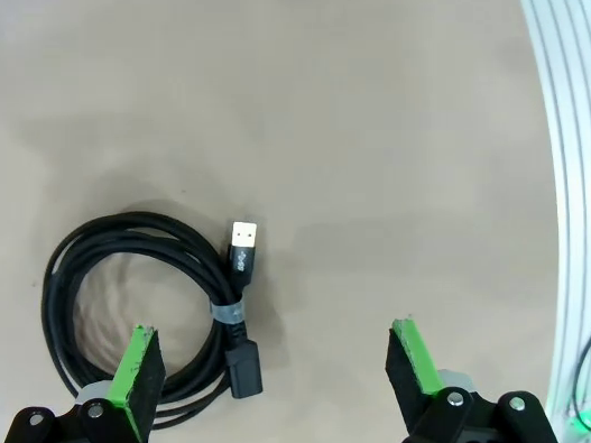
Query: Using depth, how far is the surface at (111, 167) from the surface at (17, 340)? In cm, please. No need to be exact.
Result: approximately 14 centimeters
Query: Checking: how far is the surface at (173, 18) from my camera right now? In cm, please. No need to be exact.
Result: approximately 21 centimeters
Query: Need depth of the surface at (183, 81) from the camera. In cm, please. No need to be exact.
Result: approximately 21 centimeters
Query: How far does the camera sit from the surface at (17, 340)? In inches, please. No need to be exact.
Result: approximately 9 inches
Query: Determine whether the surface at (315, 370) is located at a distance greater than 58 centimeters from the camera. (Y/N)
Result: N
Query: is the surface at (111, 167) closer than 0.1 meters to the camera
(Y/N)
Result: N
